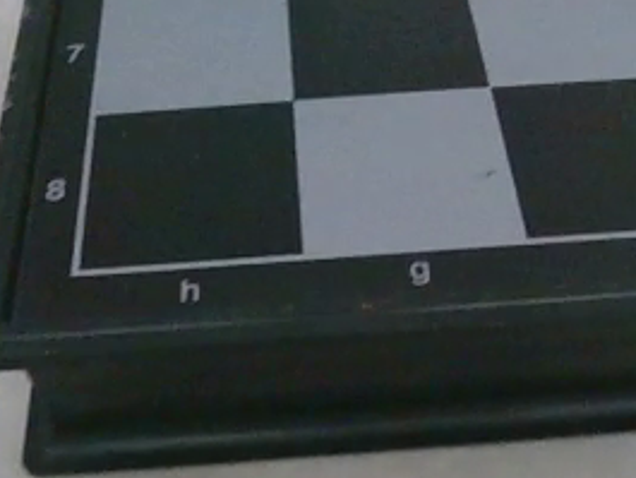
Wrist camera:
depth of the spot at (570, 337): 16.5 cm
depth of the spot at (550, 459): 18.3 cm
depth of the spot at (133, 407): 17.9 cm
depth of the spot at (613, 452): 18.3 cm
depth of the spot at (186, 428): 18.2 cm
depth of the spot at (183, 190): 17.7 cm
